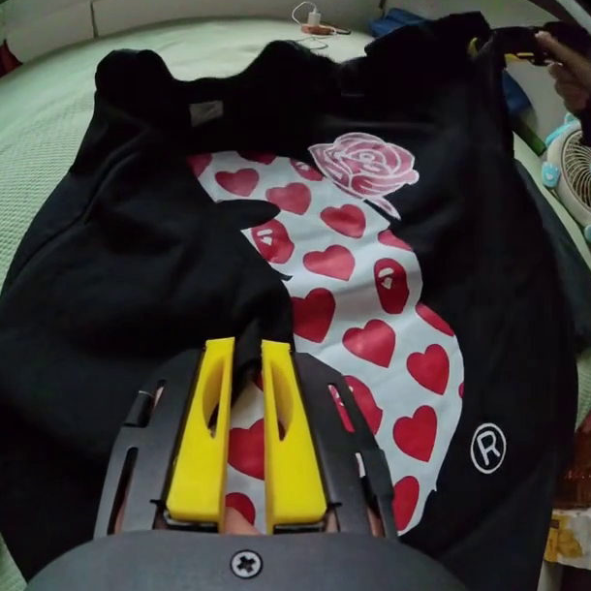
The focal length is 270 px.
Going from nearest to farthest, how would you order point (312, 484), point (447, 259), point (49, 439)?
point (312, 484), point (49, 439), point (447, 259)

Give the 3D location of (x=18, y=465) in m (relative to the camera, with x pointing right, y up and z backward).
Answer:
(-0.178, -0.100, -0.089)

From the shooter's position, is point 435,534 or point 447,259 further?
point 447,259

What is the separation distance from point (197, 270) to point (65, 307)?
3.83 inches

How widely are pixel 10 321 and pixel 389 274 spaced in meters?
0.287

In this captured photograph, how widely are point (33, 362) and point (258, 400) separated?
0.511 feet

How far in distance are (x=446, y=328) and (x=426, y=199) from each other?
12.8 cm

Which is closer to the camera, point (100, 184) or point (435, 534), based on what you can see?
point (435, 534)

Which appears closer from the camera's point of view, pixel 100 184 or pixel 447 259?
pixel 100 184

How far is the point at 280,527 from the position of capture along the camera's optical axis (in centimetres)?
5.1

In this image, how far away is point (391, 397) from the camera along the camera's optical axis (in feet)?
0.550

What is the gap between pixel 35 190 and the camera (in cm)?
18.9

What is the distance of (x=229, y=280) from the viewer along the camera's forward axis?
17.5 centimetres

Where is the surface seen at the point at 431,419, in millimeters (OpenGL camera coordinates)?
(98, -79, -165)

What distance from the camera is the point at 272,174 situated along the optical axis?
24.0cm

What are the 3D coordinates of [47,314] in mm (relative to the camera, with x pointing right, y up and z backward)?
(-171, -3, -140)

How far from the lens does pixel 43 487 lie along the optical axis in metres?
0.090

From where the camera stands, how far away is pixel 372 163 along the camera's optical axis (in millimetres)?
271

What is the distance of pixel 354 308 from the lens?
0.192m

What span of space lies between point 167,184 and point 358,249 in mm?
159

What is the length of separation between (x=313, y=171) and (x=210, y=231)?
12.0cm

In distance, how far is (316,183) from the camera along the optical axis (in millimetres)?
243

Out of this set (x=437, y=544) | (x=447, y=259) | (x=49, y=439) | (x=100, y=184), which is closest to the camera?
(x=49, y=439)
